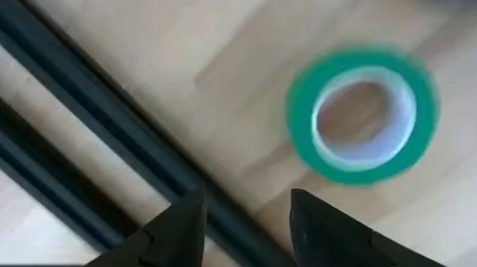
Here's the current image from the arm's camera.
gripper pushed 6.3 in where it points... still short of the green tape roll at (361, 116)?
No.
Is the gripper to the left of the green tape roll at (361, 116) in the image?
Yes.
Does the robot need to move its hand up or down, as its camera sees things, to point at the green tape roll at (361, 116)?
Up.
